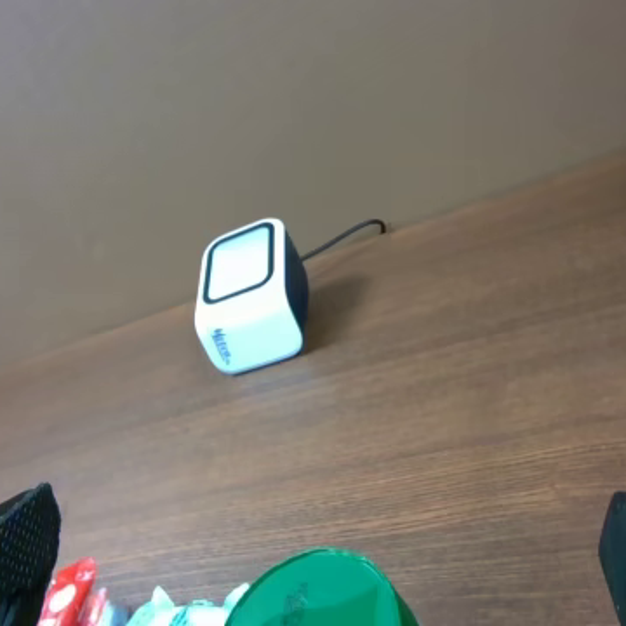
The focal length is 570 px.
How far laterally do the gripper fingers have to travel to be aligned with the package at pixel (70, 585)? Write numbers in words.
left fourteen centimetres
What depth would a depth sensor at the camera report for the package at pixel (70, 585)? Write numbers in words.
thirty centimetres
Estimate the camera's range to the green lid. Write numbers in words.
nineteen centimetres
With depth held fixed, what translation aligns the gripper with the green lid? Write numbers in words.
left zero centimetres; down nine centimetres
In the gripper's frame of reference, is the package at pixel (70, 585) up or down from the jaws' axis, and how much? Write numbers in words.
down nineteen centimetres
